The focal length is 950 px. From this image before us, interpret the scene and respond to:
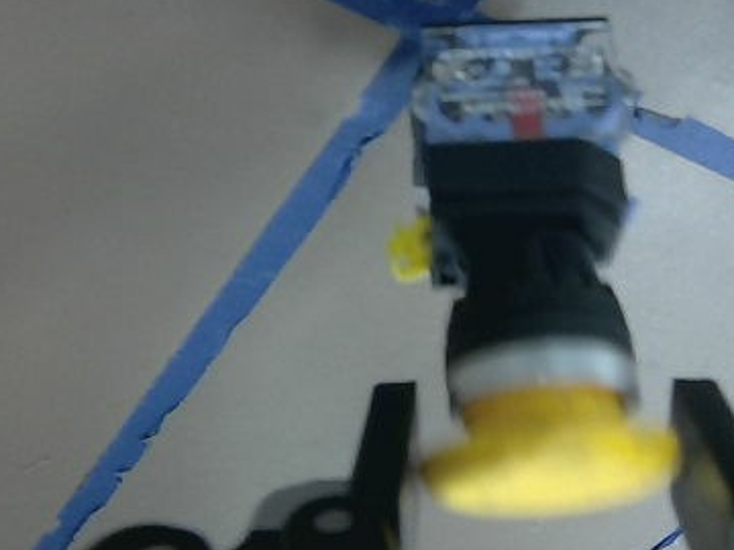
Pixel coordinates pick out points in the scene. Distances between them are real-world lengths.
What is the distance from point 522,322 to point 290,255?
9.0cm

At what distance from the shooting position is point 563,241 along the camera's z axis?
0.142m

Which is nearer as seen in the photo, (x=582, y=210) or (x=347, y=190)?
(x=582, y=210)

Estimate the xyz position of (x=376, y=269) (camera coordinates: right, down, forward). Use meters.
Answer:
(0.002, -0.001, 0.226)

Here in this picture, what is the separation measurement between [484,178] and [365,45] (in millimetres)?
48

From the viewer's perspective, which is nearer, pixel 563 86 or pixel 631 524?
pixel 563 86

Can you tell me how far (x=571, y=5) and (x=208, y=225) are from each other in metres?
0.087

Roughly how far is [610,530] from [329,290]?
0.202 meters

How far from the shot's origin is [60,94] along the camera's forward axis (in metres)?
0.172

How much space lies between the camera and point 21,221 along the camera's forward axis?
192 millimetres

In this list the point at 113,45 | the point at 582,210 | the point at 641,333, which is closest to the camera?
the point at 582,210

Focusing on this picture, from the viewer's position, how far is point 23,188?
7.32 inches

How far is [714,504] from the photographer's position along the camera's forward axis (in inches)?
5.06

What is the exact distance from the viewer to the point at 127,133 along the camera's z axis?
0.596ft

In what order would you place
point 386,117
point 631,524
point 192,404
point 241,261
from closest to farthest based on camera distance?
point 386,117 → point 241,261 → point 192,404 → point 631,524

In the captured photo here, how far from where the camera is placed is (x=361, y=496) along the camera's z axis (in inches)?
4.76

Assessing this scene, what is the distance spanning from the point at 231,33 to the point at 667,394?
0.652ft

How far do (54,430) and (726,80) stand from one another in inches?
7.03

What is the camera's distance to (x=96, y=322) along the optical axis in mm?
217

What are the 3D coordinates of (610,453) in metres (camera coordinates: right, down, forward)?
(0.033, 0.025, 0.130)

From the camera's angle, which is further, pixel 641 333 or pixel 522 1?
pixel 641 333

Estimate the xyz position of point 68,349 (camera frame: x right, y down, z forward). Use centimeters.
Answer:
(-6.5, 1.6, 22.2)

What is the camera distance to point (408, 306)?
23.9 cm
